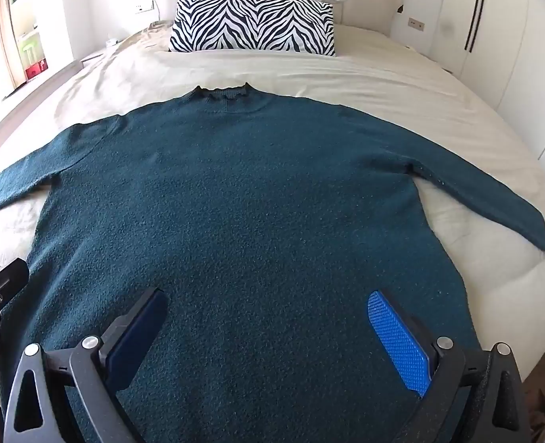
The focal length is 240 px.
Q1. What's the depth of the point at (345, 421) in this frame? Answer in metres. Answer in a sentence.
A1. I'd say 0.140 m.

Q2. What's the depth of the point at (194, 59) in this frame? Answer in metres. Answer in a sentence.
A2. I'd say 0.640 m.

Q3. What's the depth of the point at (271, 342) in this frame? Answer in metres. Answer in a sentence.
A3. I'd say 0.185 m.

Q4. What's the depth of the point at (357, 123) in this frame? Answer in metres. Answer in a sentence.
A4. I'd say 0.405 m.

